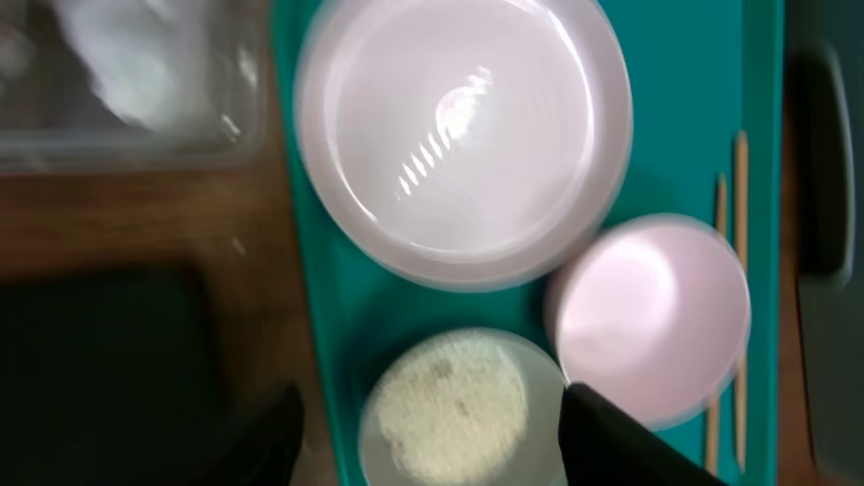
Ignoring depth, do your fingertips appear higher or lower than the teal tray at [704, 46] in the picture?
lower
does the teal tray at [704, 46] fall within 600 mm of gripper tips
yes
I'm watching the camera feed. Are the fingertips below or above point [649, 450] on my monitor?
above
